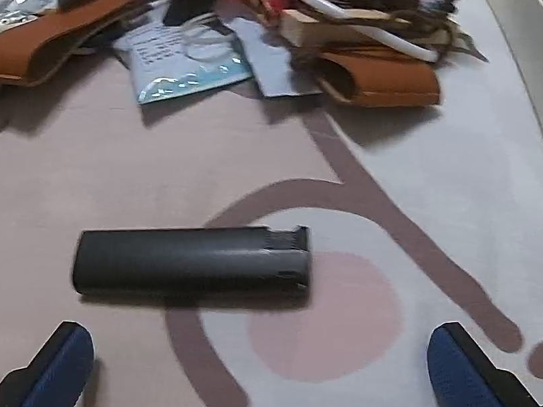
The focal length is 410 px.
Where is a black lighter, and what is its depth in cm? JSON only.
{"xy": [192, 262], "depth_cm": 12.3}
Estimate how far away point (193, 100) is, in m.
0.18
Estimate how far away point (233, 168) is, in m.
0.15
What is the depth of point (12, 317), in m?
0.12
